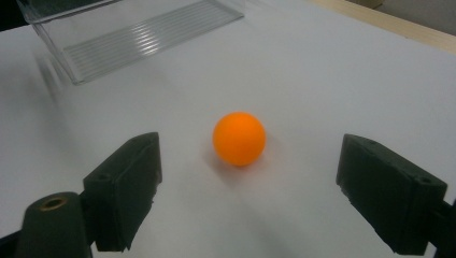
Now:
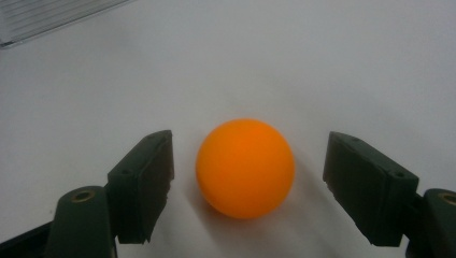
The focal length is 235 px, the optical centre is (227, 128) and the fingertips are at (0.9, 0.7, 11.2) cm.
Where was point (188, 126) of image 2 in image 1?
[203, 129]
